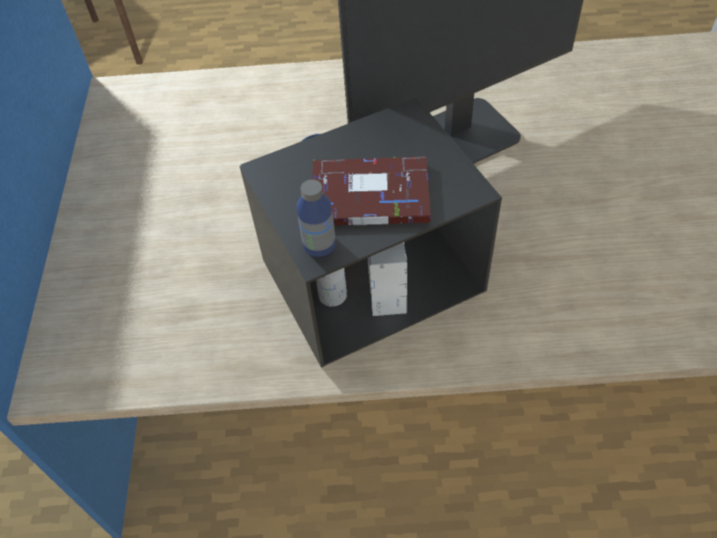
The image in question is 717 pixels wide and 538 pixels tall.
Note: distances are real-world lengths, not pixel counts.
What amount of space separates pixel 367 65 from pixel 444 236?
14.41 inches

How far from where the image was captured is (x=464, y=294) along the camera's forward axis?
138.9 centimetres

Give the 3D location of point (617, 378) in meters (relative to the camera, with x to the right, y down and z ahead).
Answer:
(0.456, 0.193, 1.293)

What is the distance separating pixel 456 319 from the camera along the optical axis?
1364 mm

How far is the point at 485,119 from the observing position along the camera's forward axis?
1664 mm

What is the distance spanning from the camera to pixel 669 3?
2989mm

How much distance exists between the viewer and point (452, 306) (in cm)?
137.8

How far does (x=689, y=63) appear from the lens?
176.1cm

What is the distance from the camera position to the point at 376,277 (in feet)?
4.176

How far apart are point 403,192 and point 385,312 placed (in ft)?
0.899

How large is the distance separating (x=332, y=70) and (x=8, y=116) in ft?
2.494

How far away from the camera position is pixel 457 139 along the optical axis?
1.631 m

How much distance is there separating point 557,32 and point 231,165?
0.754 m

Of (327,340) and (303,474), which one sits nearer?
(327,340)

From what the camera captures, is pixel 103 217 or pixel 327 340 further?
pixel 103 217

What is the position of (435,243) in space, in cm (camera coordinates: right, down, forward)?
(15.3, -5.1, 146.5)

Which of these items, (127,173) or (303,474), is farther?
(303,474)

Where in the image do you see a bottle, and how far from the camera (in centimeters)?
(315,220), 106.3 centimeters
